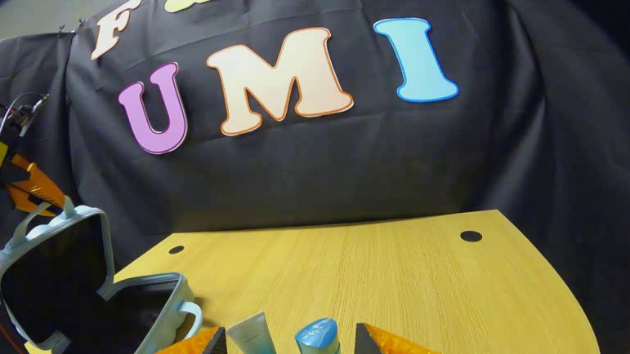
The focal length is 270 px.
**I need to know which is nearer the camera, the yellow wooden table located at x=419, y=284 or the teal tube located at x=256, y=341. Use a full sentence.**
Of the two, the yellow wooden table located at x=419, y=284 and the teal tube located at x=256, y=341, the one nearest the camera is the teal tube.

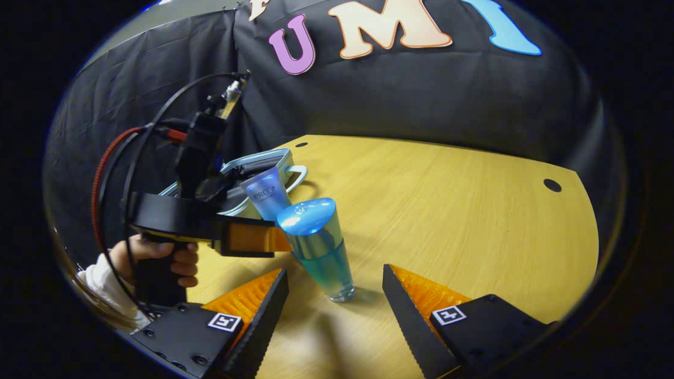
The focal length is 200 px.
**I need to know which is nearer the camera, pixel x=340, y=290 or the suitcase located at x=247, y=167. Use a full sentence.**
Of the two, pixel x=340, y=290 and the suitcase located at x=247, y=167, the one nearest the camera is pixel x=340, y=290.

